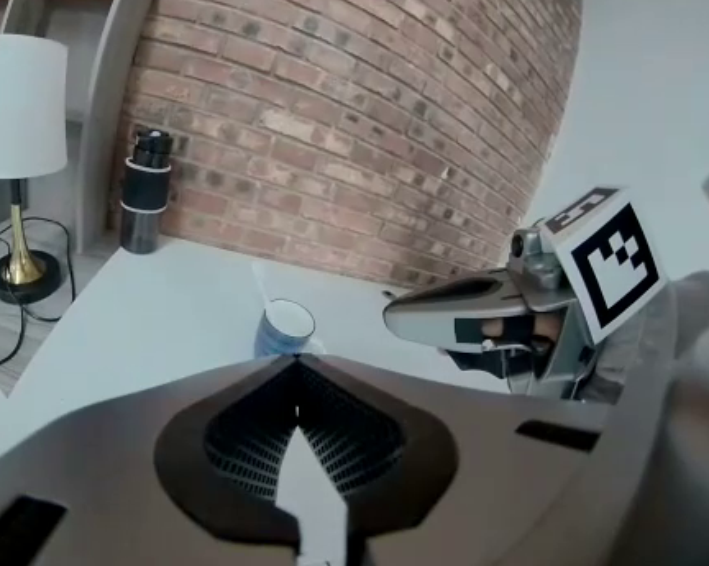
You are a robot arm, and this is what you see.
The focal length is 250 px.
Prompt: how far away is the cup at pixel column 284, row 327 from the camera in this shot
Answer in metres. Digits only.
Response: 0.318

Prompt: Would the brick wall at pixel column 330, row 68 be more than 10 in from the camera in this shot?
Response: yes

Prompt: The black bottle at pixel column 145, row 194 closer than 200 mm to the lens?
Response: no

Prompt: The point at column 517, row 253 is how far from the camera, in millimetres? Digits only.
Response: 185

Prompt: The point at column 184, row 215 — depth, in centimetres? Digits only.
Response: 47.9

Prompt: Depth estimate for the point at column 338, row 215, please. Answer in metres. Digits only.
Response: 0.641

